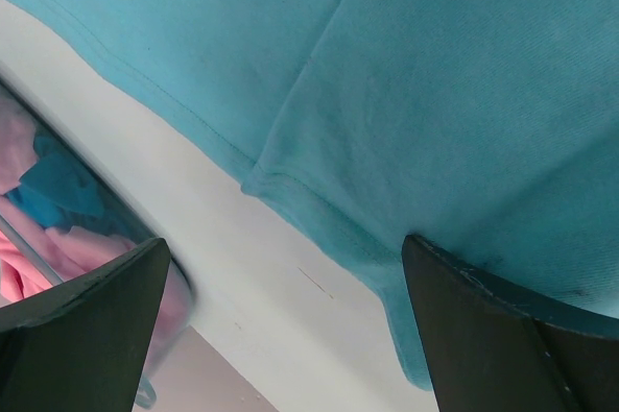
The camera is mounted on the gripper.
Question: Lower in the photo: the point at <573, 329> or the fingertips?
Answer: The point at <573, 329>

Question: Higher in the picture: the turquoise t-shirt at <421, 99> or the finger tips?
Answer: The turquoise t-shirt at <421, 99>

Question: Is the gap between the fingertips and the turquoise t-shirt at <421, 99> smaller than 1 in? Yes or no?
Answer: No

